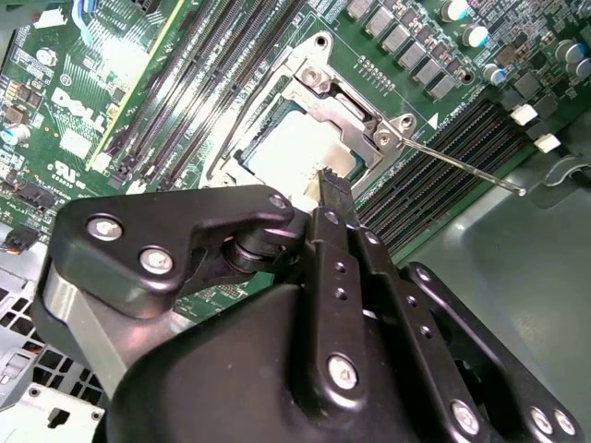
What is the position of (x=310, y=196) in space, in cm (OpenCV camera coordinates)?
(0.7, -0.9, 14.6)

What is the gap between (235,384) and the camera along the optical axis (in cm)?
6.2

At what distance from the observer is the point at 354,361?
2.73 inches

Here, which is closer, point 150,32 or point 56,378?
point 150,32

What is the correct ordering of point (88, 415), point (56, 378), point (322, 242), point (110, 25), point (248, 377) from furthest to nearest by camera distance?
point (56, 378), point (88, 415), point (110, 25), point (322, 242), point (248, 377)

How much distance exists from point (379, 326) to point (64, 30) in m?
0.176

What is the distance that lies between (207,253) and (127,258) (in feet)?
0.097

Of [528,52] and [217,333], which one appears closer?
[217,333]

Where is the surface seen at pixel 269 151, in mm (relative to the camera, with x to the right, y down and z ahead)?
(-12, -33, 179)

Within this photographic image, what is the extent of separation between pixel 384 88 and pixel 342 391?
0.144 m

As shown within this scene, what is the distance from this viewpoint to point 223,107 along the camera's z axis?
0.567 feet

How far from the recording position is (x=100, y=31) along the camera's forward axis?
158 mm

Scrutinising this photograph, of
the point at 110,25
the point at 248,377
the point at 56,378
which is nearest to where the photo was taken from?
the point at 248,377

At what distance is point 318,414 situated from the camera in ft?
0.202

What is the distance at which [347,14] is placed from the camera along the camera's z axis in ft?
0.504

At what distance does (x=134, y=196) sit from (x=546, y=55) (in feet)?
0.594

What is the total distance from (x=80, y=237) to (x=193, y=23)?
12.2 centimetres

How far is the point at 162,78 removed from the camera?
16.5cm

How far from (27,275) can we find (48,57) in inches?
6.32

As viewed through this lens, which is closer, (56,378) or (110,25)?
(110,25)

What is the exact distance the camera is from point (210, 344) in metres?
0.066

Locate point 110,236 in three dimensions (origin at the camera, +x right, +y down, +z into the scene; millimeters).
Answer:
(-37, 4, 73)

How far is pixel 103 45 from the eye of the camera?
0.527ft
